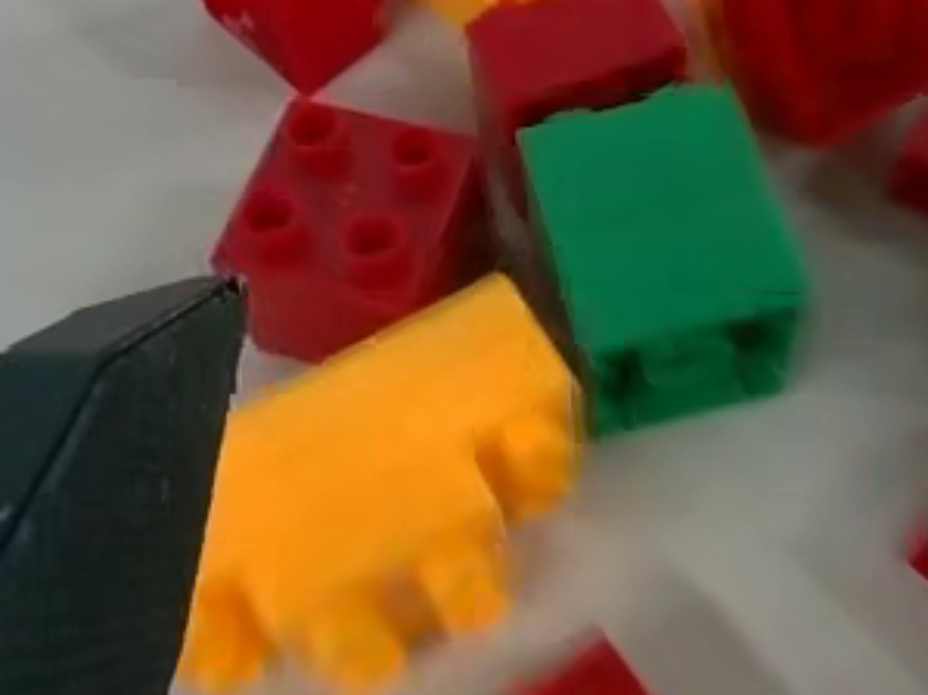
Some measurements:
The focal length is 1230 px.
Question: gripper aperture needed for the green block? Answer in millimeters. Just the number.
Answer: 32

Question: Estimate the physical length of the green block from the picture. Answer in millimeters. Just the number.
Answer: 46

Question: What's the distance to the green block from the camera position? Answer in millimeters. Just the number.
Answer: 172

